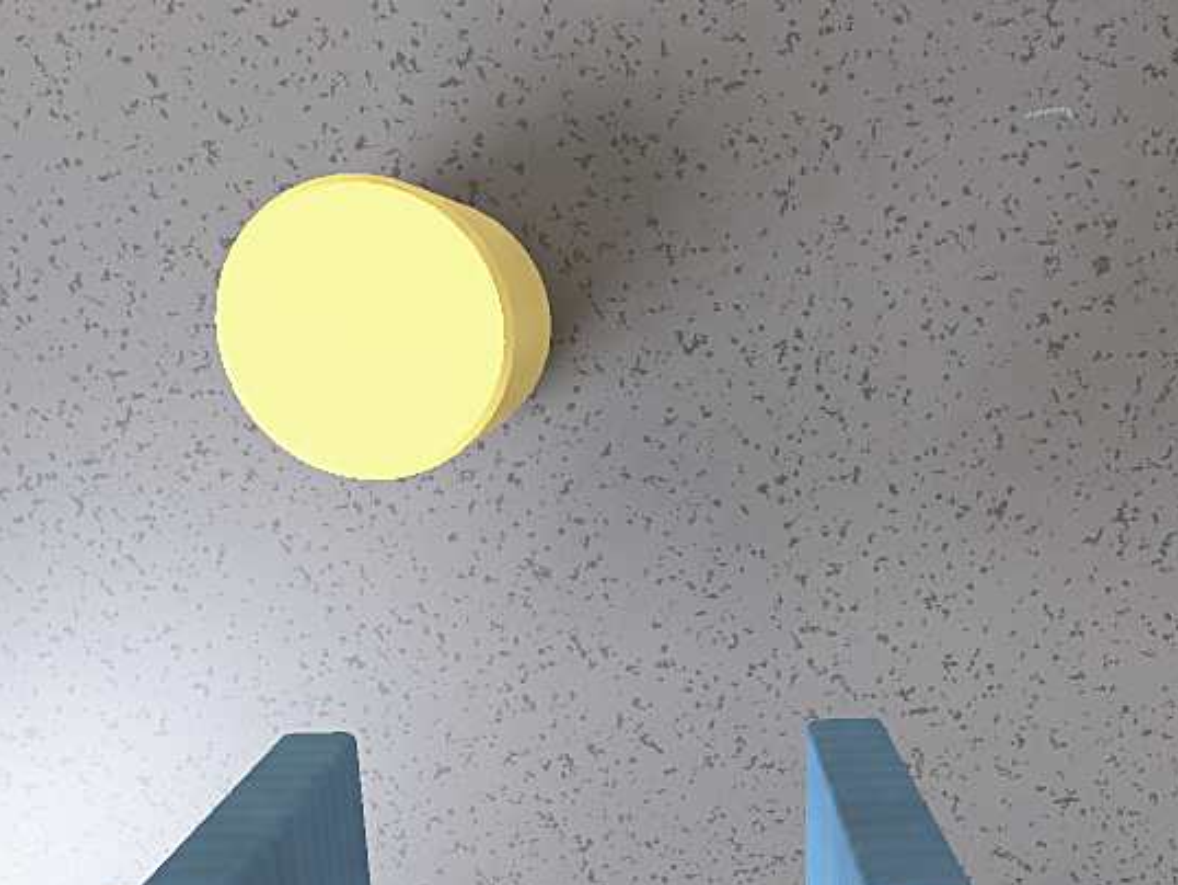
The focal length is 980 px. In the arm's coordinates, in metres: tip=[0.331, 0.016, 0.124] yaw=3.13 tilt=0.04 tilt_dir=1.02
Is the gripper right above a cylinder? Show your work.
Cylinder: pixel (379, 325)
Where the gripper would land: (616, 660)
Offset right in the picture ≈ -0.022 m
Offset up in the picture ≈ 0.051 m
Picture right, in the arm's axes = (cos(yaw), sin(yaw)) = (cos(3.13), sin(3.13)) = (-1.000, 0.012)
Picture up, in the arm's axes = (-sin(yaw), cos(yaw)) = (-0.012, -1.000)
Move = offset right · picture right + offset up · picture up = -0.022 · (-1.000, 0.012) + 0.051 · (-0.012, -1.000) = (0.021, -0.051) m
Goal = tip + move = (0.331, 0.016) + (0.021, -0.051) = (0.352, -0.035) m
Length of the move = √(0.021² + (-0.051)²) = 0.055 m
Lined up (within 0.02 m)? 0.055 ≥ 0.02, so no
